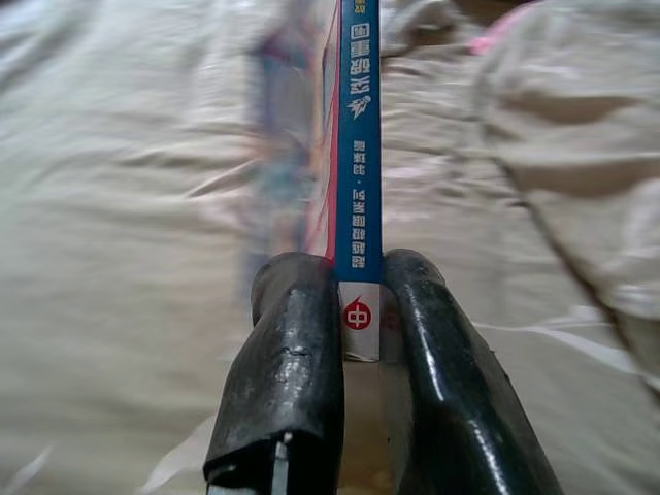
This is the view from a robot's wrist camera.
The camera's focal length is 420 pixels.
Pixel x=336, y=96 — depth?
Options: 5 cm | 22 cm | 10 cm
10 cm
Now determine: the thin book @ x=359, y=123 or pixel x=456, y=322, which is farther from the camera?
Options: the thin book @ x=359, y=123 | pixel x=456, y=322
the thin book @ x=359, y=123
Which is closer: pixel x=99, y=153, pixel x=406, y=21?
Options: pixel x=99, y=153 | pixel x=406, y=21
pixel x=99, y=153
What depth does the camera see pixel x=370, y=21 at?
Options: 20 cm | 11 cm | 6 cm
11 cm
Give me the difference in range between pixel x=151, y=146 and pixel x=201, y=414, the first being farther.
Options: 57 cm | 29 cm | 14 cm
14 cm
